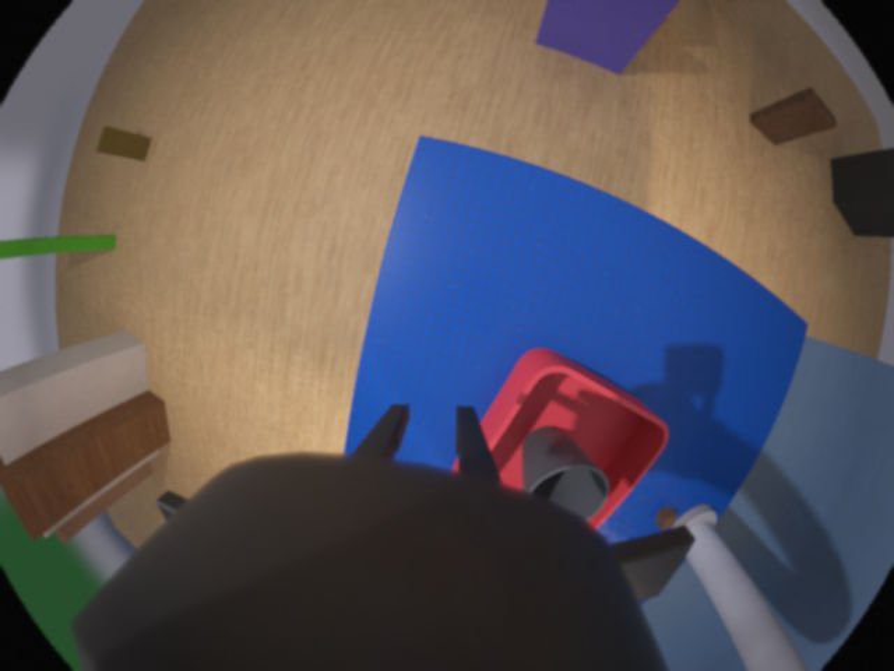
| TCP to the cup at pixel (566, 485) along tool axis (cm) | 9.9 |
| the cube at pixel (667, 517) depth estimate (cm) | 28.0 |
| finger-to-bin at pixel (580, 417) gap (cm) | 20.0 |
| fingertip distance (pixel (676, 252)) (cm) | 27.5 |
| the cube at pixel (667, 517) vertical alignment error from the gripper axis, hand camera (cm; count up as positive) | -22.5 |
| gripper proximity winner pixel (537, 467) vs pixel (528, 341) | pixel (537, 467) |
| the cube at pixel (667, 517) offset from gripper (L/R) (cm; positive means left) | -28.2 |
